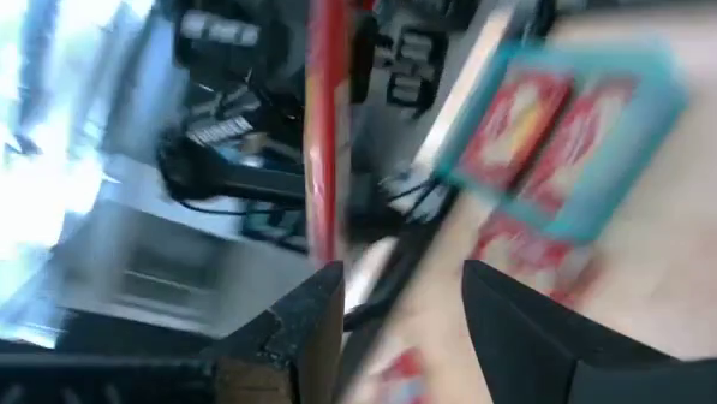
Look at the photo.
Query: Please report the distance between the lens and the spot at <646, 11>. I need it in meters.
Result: 0.415 meters
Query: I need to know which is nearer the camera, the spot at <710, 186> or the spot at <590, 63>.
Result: The spot at <710, 186>
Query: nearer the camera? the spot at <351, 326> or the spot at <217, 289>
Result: The spot at <351, 326>
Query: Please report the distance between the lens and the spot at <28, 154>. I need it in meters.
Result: 3.425 meters
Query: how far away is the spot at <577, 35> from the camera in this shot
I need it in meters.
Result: 0.495 meters
